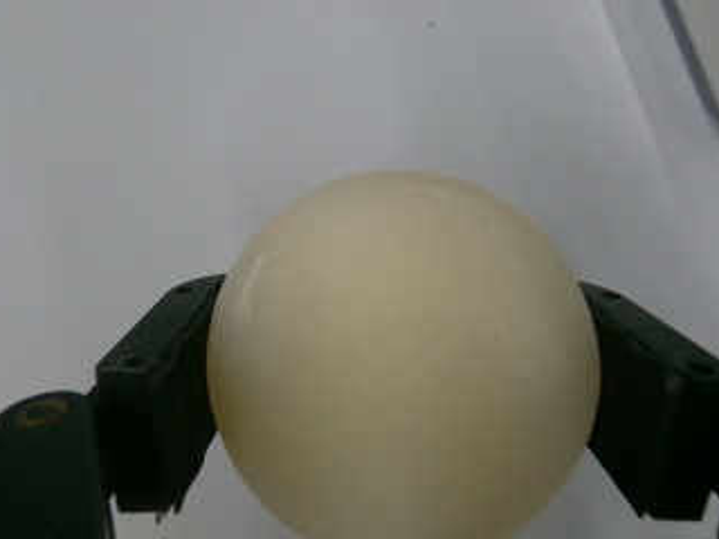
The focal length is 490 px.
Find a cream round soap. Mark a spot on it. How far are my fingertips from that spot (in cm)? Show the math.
Where the fingertips would meet: at (379, 297), depth ≈ 11.2 cm
Cream round soap: at (405, 355), depth ≈ 7.2 cm
Forward = object depth - fingertip depth = 7.2 - 11.2 = -4.0 cm
Right of the fingertips ≈ 0.1 cm
Down from the fingertips ≈ 0.6 cm
Distance = sqrt(forward^2 + right^2 + down^2) = sqrt((-4.0)^2 + 0.1^2 + 0.6^2) = 4.0 cm
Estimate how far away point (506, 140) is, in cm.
14.1
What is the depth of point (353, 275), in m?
0.07
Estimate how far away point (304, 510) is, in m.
0.07
